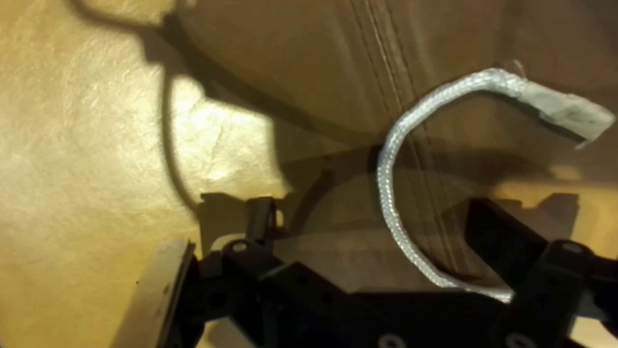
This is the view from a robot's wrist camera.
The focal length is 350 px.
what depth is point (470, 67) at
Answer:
~5.0 in
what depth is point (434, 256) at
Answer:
~5.9 in
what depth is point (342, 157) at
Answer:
~5.6 in
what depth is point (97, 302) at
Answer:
~6.4 in
